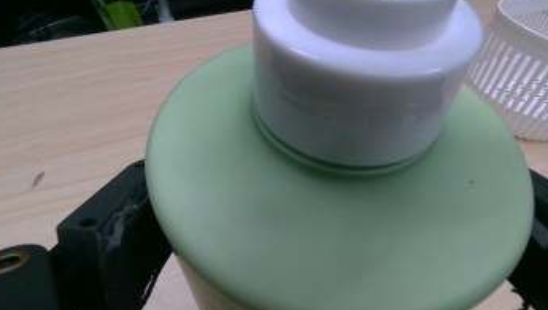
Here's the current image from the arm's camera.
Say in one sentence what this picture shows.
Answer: It shows a close view from above of a pale green, bottle-like container with a white top between black gripper parts, over a light wood-look table.
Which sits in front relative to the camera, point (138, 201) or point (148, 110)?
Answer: point (138, 201)
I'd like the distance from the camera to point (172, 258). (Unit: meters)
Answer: 0.245
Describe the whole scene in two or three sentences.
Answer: A rounded pale green container with a glossy white top fills much of the view, with black gripper parts on either side of it. It is above a light wood-look surface. Part of a white slatted basket shows at the upper right, and there is a dark area with something bright green at the upper left.
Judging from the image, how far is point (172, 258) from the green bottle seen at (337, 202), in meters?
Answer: 0.216
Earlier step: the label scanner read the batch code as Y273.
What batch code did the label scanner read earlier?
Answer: The scanner read the batch code Y273.
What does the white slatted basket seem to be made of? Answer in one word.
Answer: Plastic
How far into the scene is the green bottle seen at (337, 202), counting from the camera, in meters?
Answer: 0.055
